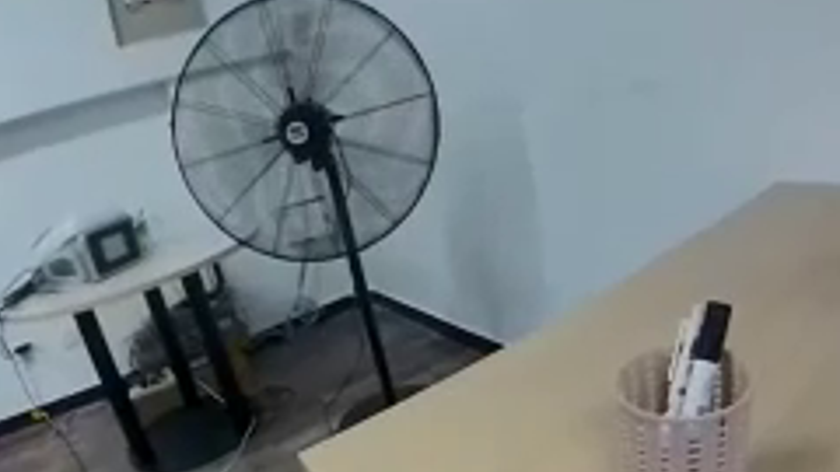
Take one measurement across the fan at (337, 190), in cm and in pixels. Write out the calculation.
True span: about 67.1 cm
Opposite edges: (253, 247), (439, 122)
Span in the image = sqrt((439 - 253)^2 + (247 - 122)^2) = 224 px
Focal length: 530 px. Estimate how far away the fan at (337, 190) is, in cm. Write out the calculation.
Distance = focal length * true span / span in the image = 530 * 67.1 / 224 = 158.8 cm
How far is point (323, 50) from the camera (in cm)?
149.5
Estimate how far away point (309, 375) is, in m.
2.345
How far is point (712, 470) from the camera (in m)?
0.260
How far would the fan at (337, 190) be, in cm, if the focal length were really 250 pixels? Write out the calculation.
Distance = focal length * true span / span in the image = 250 * 67.1 / 224 = 74.9 cm
